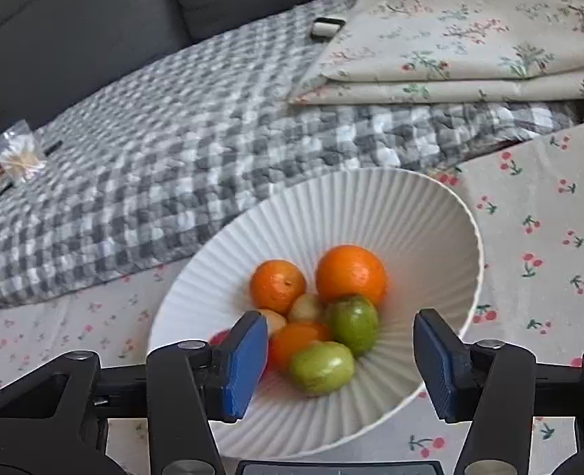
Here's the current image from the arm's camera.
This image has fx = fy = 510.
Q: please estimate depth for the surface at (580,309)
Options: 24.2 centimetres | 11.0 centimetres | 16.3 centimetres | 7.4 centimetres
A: 24.2 centimetres
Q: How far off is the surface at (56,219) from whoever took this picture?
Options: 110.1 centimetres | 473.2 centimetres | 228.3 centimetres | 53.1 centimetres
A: 53.1 centimetres
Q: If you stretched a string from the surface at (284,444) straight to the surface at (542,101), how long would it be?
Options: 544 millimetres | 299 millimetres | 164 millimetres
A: 299 millimetres
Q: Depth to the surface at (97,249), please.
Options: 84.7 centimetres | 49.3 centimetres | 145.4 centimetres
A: 49.3 centimetres
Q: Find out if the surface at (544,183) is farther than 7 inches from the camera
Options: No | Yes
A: Yes
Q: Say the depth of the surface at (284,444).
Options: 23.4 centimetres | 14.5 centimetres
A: 23.4 centimetres
